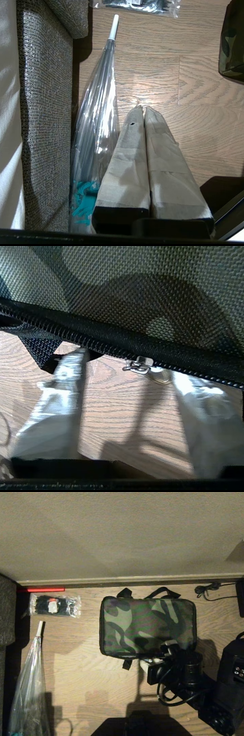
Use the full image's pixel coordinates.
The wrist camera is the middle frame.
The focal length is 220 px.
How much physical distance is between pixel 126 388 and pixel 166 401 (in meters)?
0.05

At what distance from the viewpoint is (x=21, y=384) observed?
38.9 centimetres

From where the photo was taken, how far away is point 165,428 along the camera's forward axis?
0.927ft

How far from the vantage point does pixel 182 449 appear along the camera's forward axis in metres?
0.28

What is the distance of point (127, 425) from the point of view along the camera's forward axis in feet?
1.01

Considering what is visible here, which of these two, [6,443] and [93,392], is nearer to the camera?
[93,392]

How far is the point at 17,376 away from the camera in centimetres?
38.9

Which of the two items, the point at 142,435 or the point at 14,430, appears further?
the point at 14,430

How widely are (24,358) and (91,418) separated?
0.16 m

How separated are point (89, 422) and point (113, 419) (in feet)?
0.15

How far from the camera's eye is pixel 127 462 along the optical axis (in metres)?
0.32

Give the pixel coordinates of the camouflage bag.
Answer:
[197,289]

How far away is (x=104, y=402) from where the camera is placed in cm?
31.4

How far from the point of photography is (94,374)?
0.31 metres

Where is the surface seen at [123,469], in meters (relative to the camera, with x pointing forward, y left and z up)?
(0.331, -0.001, -0.155)

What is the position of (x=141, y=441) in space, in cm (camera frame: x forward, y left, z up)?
(30.4, -2.7, -10.2)

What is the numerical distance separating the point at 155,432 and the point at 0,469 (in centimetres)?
44.9
